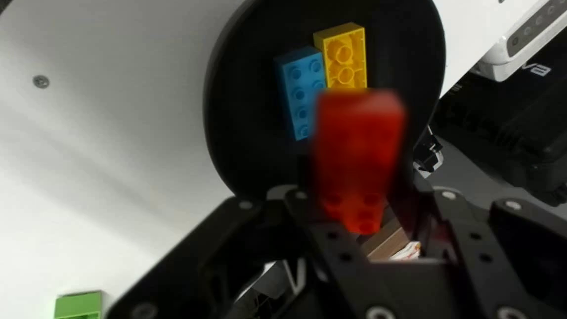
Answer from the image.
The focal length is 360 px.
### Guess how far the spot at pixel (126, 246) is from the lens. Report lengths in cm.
29.3 cm or so.

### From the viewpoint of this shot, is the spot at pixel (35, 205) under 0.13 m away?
no

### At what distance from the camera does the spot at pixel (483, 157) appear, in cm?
Estimated at 100.3 cm.

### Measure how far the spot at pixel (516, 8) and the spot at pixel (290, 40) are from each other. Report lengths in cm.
That's roughly 23.9 cm.

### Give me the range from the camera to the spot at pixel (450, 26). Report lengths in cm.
Looks like 31.9 cm.

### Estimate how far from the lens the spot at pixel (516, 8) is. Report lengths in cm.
About 34.0 cm from the camera.

